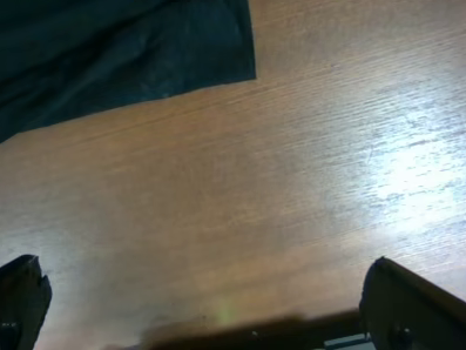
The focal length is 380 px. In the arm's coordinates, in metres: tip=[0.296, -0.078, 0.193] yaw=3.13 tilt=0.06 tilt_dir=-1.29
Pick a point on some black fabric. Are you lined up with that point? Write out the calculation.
Black fabric: pixel (14, 28)
Spot straight below the gripper: (211, 88)
Gap right in the picture ~ -0.141 m
Gap up in the picture ~ 0.040 m
Picture right, in the arm's axes = (cos(yaw), sin(yaw)) = (cos(3.13), sin(3.13)) = (-1.000, 0.012)
Picture up, in the arm's axes = (-sin(yaw), cos(yaw)) = (-0.012, -1.000)
Move = gap right * picture right + gap up * picture up = -0.141 * (-1.000, 0.012) + 0.040 * (-0.012, -1.000) = (0.141, -0.042) m
Goal = tip + move = (0.296, -0.078) + (0.141, -0.042) = (0.437, -0.120) m
Distance to move = sqrt(0.141**2 + (-0.042)**2) = 0.147 m
Lined up (within 0.02 m)? 0.147 >= 0.02, so no
